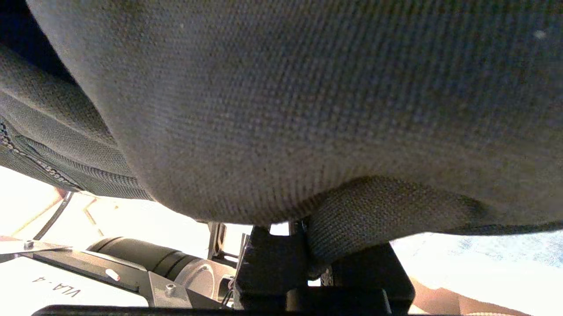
Tell me how far into the scene the spot at pixel (89, 284) sits, measured from the camera. In meters, please. Tell me briefly. 0.320m or so.
Estimate the distance from the camera to the spot at pixel (98, 271). In meters, please. Tell me briefly. Approximately 0.338m.
Check whether the distance from the camera to the spot at pixel (104, 253) is below 0.69m. Yep.
